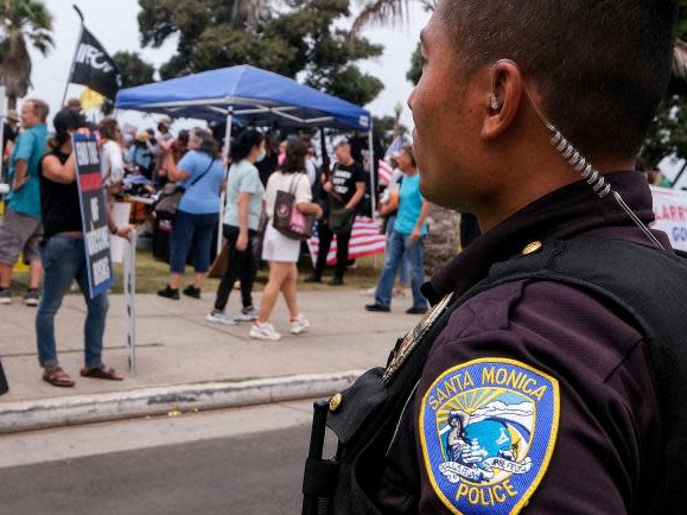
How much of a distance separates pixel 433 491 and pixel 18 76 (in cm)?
4298

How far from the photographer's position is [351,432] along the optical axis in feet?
3.84

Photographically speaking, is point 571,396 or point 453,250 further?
point 453,250

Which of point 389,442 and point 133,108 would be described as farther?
point 133,108

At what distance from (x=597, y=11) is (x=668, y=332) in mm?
376

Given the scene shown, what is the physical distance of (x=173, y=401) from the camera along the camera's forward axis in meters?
7.06

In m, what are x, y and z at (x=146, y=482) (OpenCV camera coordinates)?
(-1.08, 1.24, 5.39)

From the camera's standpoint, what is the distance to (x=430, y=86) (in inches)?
49.0

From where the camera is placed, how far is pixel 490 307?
1.06m

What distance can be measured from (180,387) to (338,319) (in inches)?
156

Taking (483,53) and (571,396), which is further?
(483,53)

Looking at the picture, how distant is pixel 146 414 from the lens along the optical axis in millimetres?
6897

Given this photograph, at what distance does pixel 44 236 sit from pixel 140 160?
10.2m

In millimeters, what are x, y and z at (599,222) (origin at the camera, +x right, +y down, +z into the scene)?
(305, -42, 1202)

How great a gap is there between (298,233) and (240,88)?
650cm

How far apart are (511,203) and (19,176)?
9.32m

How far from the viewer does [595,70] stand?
1161 millimetres

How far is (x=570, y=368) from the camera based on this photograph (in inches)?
38.4

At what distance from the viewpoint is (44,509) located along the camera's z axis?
483cm

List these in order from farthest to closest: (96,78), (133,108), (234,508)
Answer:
(133,108), (96,78), (234,508)

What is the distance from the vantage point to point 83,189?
22.8 ft

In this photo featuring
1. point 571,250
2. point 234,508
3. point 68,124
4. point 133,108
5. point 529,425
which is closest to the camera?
point 529,425

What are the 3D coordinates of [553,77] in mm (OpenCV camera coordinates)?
(241, -207, 1154)
